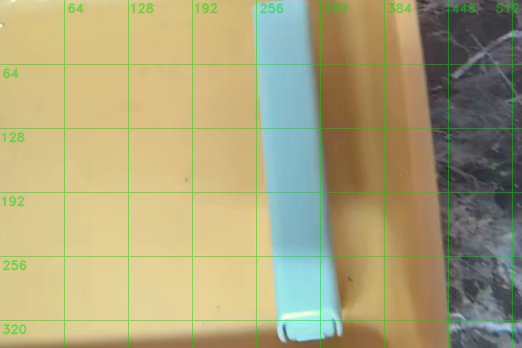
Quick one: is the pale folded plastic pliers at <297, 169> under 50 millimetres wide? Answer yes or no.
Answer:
yes
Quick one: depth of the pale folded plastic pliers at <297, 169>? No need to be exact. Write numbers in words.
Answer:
one hundred ninety-three millimetres
